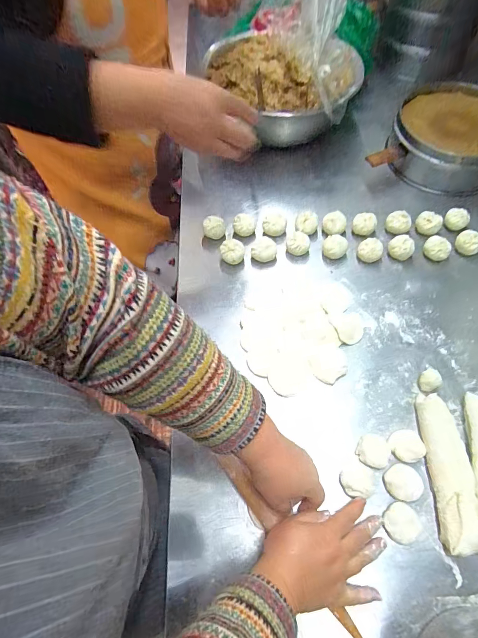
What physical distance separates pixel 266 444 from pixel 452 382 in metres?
0.316

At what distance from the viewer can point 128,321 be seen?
9.40 inches

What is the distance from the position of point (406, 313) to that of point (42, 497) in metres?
0.518

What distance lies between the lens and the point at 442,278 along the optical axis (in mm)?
544

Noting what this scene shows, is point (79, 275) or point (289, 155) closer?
point (79, 275)

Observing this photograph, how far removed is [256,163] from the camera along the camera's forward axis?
735 millimetres

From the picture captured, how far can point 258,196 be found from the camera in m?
0.716

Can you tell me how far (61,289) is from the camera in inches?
8.03

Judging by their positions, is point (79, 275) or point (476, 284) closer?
point (79, 275)

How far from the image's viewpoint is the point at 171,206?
0.840 meters

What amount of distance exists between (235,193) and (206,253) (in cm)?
16.8

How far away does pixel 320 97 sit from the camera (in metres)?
0.626

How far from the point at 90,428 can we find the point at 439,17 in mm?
1065

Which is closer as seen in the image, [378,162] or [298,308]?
[298,308]

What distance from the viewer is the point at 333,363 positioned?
18.65 inches

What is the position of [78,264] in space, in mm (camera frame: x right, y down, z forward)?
(-98, -31, 220)

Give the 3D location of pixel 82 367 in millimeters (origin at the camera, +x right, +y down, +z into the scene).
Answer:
(-121, 41, 265)

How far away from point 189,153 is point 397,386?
1.951 ft

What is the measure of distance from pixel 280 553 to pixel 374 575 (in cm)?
13.1

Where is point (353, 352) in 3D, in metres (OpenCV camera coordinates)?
(0.178, 0.054, 0.484)

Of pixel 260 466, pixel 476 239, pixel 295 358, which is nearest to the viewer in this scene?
pixel 260 466

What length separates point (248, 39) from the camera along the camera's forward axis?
30.02 inches

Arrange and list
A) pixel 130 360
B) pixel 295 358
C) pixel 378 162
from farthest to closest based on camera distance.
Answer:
1. pixel 378 162
2. pixel 295 358
3. pixel 130 360
